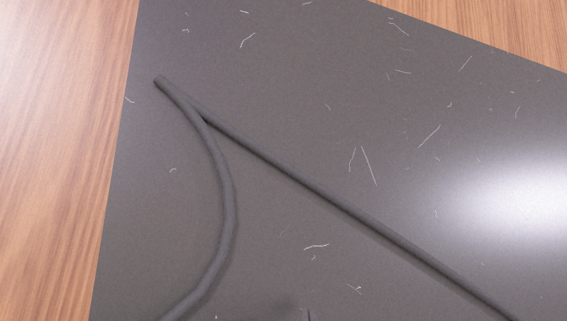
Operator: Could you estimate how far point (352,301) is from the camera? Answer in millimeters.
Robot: I'd say 152 millimeters.
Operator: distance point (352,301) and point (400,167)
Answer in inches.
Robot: I get 3.0 inches.
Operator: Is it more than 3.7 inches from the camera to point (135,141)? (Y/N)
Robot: Y
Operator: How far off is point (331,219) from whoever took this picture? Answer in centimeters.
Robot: It's 15.7 centimeters away.
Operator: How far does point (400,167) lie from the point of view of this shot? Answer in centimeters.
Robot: 18.2 centimeters from the camera.
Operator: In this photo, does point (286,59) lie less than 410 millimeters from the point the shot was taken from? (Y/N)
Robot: Y
